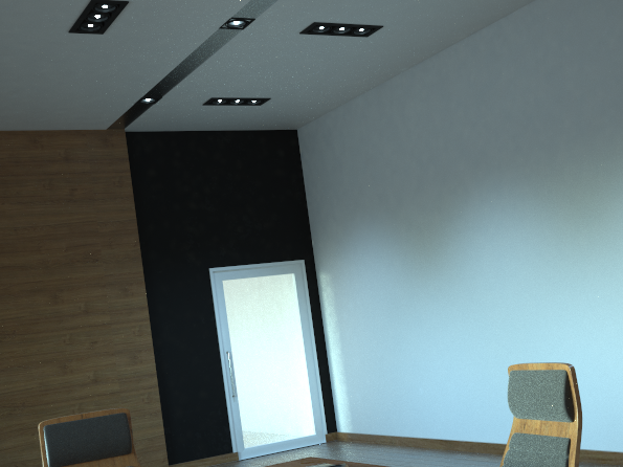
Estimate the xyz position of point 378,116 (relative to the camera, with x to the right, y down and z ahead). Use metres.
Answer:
(0.69, -1.19, 9.62)

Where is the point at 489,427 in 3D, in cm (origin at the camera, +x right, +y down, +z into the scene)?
(163, 177, 833)

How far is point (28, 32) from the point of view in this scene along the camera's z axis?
6821mm

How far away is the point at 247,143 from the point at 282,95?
4.73ft

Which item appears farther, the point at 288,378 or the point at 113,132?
the point at 288,378

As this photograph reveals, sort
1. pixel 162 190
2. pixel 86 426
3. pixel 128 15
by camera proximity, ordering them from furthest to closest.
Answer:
pixel 162 190, pixel 128 15, pixel 86 426

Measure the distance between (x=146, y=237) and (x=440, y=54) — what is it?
369cm

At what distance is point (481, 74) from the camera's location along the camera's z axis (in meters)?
8.17

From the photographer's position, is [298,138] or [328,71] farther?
[298,138]

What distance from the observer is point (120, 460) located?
13.3ft

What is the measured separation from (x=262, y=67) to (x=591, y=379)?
3917 mm

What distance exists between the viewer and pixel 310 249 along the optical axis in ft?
36.1

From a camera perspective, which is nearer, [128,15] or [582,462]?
[128,15]

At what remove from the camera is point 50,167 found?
9618mm

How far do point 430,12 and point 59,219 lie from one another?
173 inches

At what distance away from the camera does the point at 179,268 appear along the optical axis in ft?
33.5

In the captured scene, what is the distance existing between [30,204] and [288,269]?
2978mm

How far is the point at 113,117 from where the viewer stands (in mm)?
9508

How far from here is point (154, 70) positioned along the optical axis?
810cm

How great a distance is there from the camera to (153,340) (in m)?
9.93

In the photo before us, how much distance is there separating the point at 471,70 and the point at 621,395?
3126 mm

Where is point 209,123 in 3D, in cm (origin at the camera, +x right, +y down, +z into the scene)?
(-110, -119, 1026)

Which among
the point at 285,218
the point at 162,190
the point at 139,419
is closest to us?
the point at 139,419
